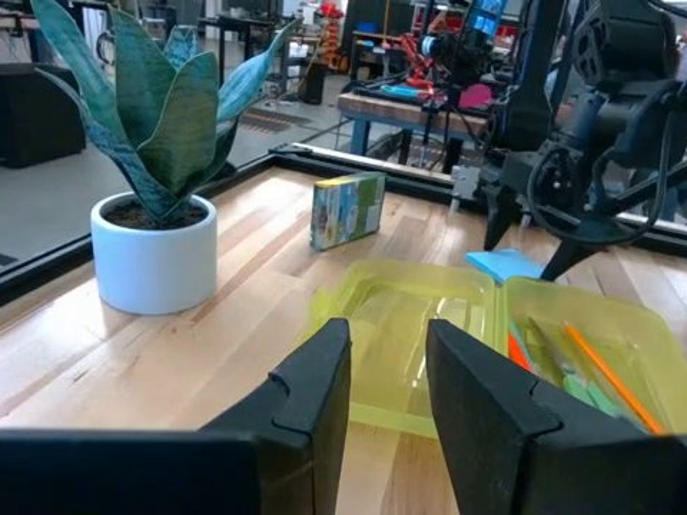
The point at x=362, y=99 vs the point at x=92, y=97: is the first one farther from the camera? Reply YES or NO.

YES

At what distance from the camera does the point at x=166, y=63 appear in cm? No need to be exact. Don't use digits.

Twenty-eight centimetres

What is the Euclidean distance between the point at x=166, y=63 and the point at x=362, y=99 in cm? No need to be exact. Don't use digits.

One hundred forty-two centimetres

